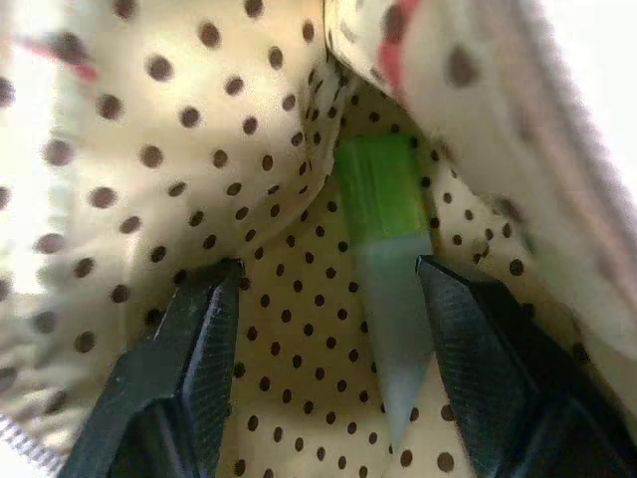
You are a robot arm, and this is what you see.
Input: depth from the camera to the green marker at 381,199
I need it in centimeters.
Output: 11.7 centimeters
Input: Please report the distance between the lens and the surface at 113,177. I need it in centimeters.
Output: 6.9 centimeters
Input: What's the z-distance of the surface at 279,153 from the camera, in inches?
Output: 3.5 inches
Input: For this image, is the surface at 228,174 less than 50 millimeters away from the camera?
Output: no
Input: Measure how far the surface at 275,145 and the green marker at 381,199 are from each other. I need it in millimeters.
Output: 43 millimeters
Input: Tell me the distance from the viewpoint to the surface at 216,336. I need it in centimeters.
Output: 7.4 centimeters
